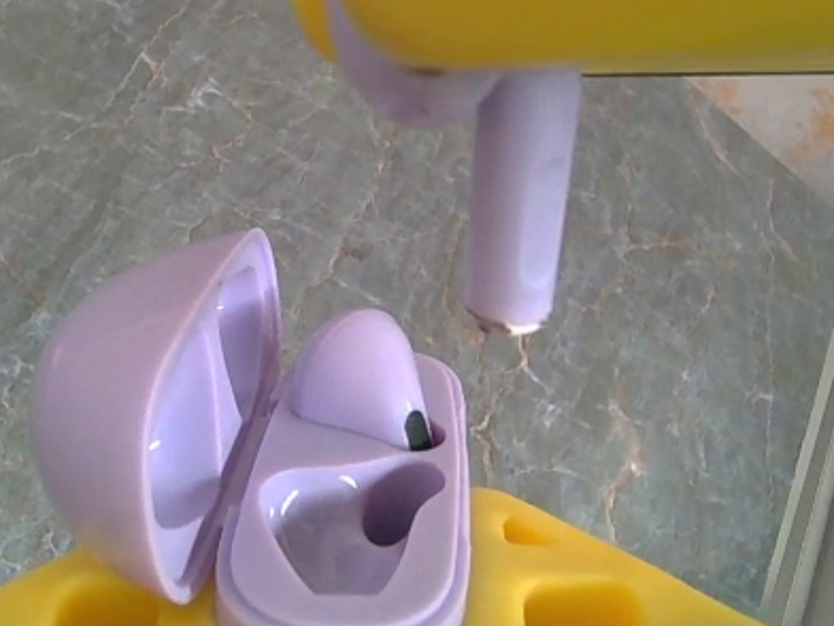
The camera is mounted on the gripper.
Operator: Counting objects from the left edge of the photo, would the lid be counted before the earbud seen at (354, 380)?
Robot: Yes.
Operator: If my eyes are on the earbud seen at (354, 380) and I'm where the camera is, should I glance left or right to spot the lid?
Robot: Left.
